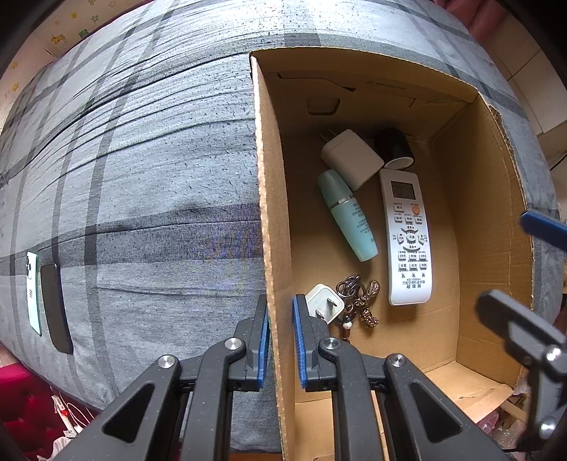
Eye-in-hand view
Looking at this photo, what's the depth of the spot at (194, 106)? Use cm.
Roughly 22.6 centimetres
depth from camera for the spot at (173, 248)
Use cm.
Roughly 20.9 centimetres
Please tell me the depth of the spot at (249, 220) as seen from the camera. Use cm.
Roughly 20.8 centimetres
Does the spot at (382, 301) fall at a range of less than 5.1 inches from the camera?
No
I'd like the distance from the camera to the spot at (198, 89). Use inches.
Roughly 9.0 inches
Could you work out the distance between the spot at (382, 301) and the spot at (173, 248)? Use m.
Roughly 0.219 metres
